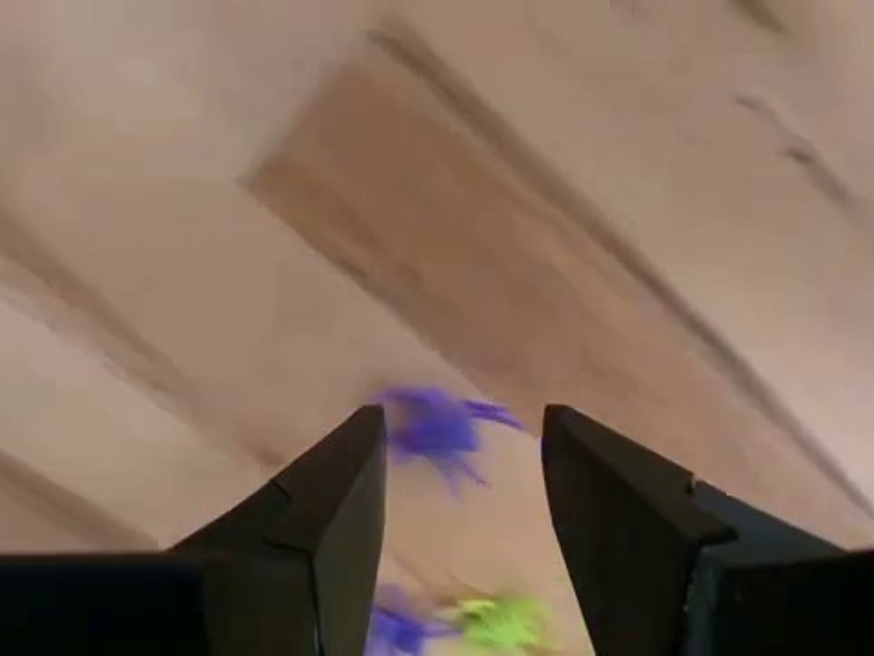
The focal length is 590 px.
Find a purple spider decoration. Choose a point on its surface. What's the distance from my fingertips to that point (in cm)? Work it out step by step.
Where the fingertips would meet: at (475, 428), depth ≈ 10.9 cm
Purple spider decoration: at (432, 434), depth ≈ 13.3 cm
Forward = object depth − fingertip depth = 13.3 − 10.9 = 2.4 cm
Right of the fingertips ≈ -0.7 cm
Down from the fingertips ≈ 0.6 cm
Total distance = √(forward² + right² + down²) = √(2.4² + (-0.7)² + 0.6²) = 2.6 cm
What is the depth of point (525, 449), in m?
0.135
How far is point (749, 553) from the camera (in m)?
0.057
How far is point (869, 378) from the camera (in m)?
0.125
